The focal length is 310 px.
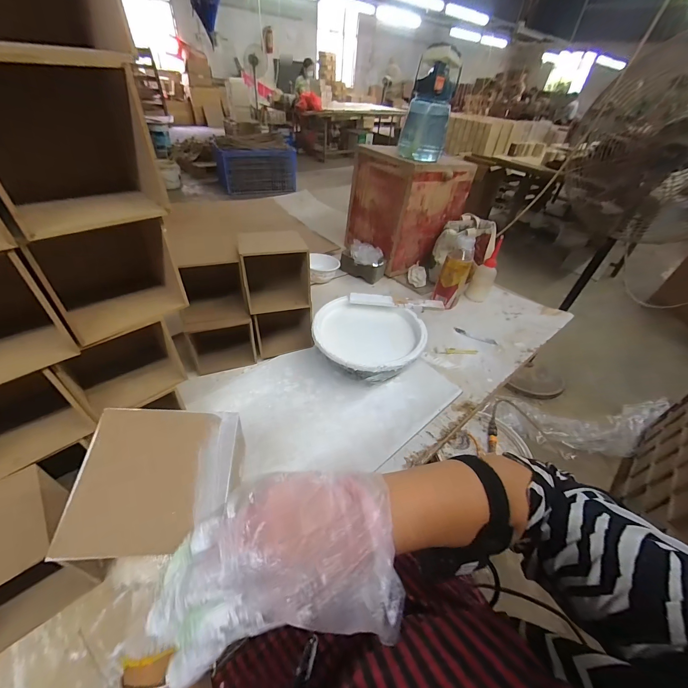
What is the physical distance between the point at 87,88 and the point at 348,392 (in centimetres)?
50.1

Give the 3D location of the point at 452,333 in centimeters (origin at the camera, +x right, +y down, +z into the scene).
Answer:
(26.8, -2.5, 76.1)

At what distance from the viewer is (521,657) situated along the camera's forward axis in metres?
0.220

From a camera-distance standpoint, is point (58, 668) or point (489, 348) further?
point (489, 348)

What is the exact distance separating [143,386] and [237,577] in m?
0.333

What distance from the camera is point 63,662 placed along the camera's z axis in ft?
0.996

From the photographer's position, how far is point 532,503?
26.2cm

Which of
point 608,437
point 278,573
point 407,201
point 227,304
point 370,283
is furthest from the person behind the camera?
point 608,437

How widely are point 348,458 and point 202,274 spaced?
1.250 feet

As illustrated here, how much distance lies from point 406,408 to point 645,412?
1444 mm

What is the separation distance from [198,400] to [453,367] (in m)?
0.504

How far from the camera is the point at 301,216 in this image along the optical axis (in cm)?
145.4

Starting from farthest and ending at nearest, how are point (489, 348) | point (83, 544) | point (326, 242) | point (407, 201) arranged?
point (326, 242), point (407, 201), point (489, 348), point (83, 544)

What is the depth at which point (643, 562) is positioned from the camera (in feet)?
0.645

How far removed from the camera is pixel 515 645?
232mm

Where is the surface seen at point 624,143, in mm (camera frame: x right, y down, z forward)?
(1385, -989, 1520)

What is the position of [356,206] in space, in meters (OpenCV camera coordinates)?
(0.040, -0.432, 0.967)

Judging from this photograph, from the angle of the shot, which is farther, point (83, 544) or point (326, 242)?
point (326, 242)

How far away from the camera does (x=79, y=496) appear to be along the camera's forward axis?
22.9 cm

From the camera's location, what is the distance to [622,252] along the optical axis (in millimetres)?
2136

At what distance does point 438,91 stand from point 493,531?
85.8 centimetres

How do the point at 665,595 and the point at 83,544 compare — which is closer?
the point at 665,595

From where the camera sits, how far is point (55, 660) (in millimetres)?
302
